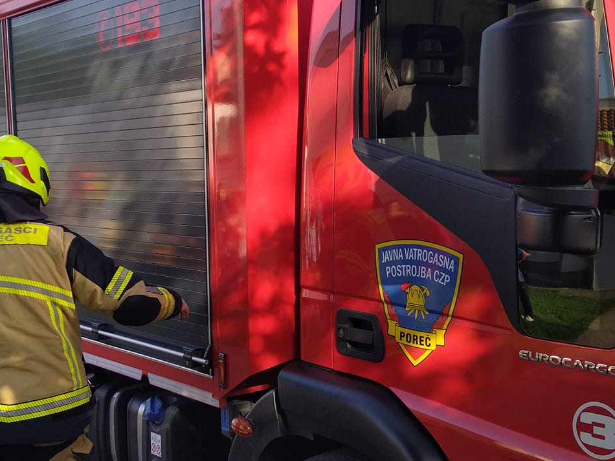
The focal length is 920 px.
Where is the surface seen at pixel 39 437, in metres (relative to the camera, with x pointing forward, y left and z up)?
(2.97, 0.89, -0.69)

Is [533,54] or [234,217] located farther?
[234,217]

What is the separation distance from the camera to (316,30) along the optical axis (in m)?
3.12

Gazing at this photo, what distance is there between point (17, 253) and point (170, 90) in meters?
0.99

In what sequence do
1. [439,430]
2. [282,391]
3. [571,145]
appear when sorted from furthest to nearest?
[282,391], [439,430], [571,145]

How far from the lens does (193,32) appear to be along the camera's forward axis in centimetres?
346

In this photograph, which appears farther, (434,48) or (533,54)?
(434,48)

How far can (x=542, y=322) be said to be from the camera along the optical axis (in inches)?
94.9

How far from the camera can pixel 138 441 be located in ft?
13.3

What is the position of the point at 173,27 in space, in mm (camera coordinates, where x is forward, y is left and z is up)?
(3581, 528, 795)

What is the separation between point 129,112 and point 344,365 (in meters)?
1.59

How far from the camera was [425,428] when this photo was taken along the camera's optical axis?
2.72 m

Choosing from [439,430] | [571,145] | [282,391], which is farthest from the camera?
[282,391]

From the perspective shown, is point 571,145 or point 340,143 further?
point 340,143

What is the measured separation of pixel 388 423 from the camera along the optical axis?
273 cm

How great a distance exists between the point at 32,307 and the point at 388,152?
1.28 m

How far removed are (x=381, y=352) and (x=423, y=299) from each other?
250 millimetres

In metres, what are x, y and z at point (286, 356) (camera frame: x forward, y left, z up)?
(3.25, 0.08, -0.45)

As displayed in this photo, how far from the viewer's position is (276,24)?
10.6 ft

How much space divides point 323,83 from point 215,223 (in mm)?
674

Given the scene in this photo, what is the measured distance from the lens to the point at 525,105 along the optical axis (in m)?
2.05

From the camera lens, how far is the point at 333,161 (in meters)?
3.03

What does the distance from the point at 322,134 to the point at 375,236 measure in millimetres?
430
